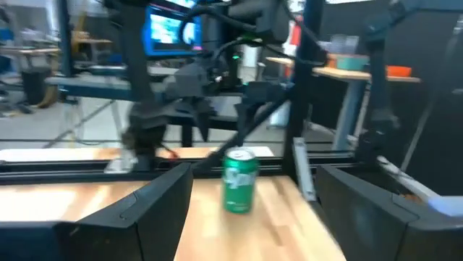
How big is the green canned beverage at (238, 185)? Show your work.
True size ~ 12.6 cm
Endpoints: (235, 212), (243, 148)
Size in the image = sqrt((243 - 235)**2 + (212 - 148)**2) = 64 px
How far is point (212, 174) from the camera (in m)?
0.575
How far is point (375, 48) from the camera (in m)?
0.597
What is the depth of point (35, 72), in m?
3.420
